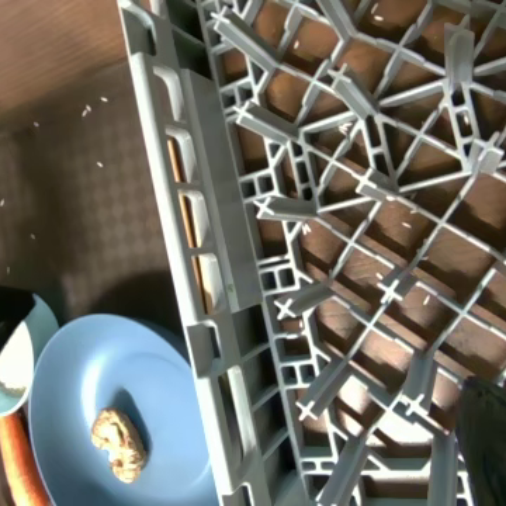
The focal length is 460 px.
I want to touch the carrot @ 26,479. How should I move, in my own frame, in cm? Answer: left: 19.5 cm / down: 31.2 cm / forward: 23.2 cm
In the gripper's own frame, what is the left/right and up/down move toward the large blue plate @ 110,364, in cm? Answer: left: 10.2 cm / down: 18.2 cm
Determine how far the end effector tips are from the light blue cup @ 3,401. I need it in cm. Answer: approximately 41.8 cm
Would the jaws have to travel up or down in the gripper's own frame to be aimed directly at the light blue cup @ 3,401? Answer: down
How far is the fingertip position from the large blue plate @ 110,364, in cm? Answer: approximately 32.1 cm
